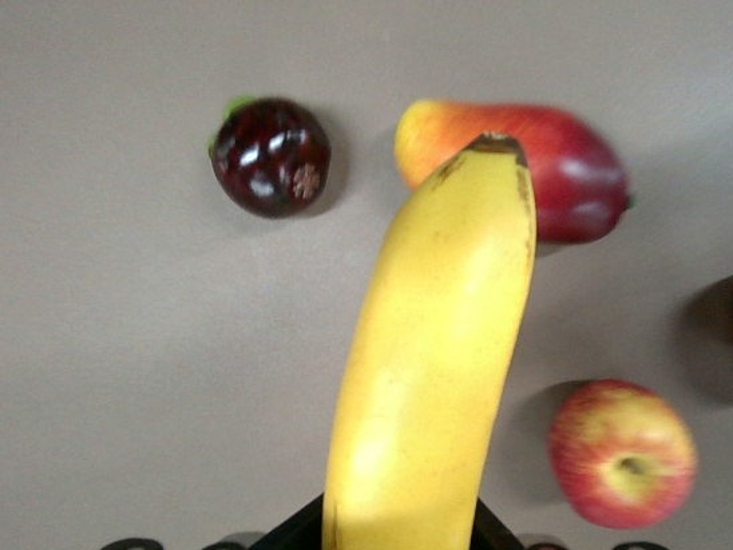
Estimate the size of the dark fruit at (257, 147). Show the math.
Real span: about 5.7 cm
Edges: (221, 126), (323, 186)
Span in pixels = sqrt((323 - 221)^2 + (186 - 126)^2) = 118 px
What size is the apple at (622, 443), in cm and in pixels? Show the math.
Real span: about 7.5 cm
Edges: (622, 380), (622, 527)
Span in pixels = 527 - 380 = 147 px
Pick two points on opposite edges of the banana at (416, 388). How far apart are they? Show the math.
Real span: about 3.6 cm
Edges: (344, 376), (499, 402)
Span in pixels = sqrt((499 - 344)^2 + (402 - 376)^2) = 157 px
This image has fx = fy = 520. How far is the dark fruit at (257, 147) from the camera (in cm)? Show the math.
Distance from the camera = focal length * real span / span in pixels = 520 * 5.7 / 118 = 25.1 cm
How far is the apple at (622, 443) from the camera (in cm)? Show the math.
Distance from the camera = focal length * real span / span in pixels = 520 * 7.5 / 147 = 26.5 cm
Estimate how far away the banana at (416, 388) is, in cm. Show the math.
Distance from the camera = focal length * real span / span in pixels = 520 * 3.6 / 157 = 11.9 cm
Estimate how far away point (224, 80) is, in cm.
29.7
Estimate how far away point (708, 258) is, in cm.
29.6
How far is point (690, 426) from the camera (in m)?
0.314
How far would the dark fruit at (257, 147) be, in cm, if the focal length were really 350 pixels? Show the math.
Distance from the camera = focal length * real span / span in pixels = 350 * 5.7 / 118 = 16.9 cm
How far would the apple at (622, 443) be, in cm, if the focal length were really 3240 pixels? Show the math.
Distance from the camera = focal length * real span / span in pixels = 3240 * 7.5 / 147 = 165.3 cm
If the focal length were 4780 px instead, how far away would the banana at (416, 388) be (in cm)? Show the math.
Distance from the camera = focal length * real span / span in pixels = 4780 * 3.6 / 157 = 109.6 cm
